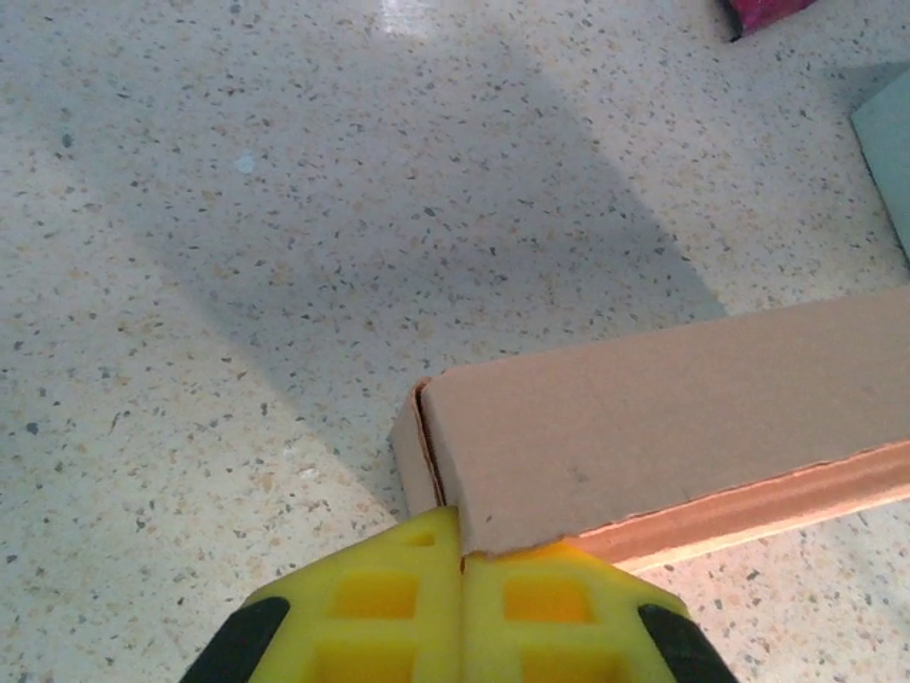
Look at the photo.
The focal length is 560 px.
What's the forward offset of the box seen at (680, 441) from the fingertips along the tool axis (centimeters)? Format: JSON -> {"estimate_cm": 1.3}
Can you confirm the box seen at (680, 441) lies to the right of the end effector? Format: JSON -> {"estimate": true}
